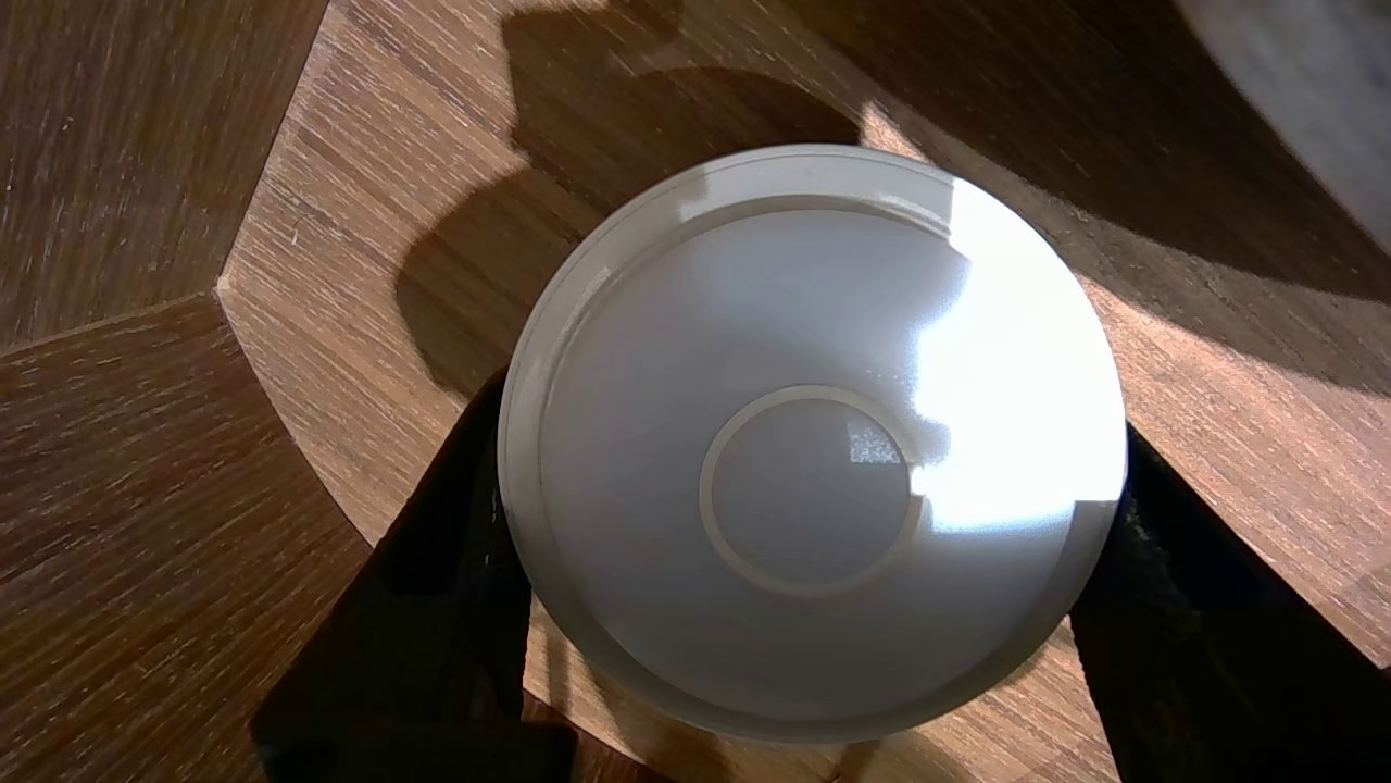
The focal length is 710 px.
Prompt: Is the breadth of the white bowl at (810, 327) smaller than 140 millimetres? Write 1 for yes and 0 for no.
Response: 1

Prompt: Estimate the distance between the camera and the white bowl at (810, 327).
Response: 72 millimetres

